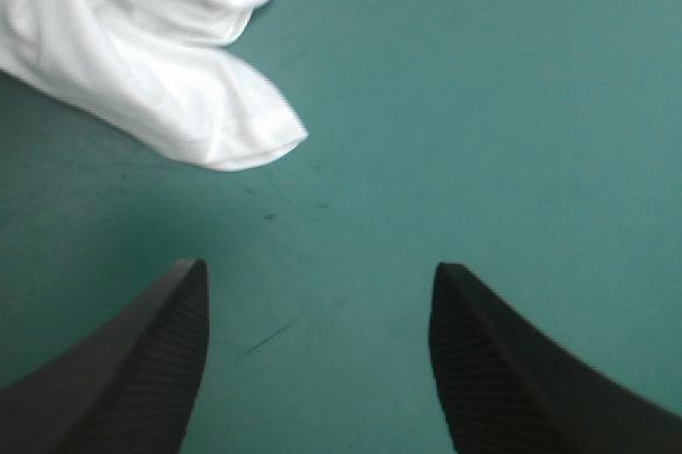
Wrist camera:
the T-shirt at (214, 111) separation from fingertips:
20.3 centimeters
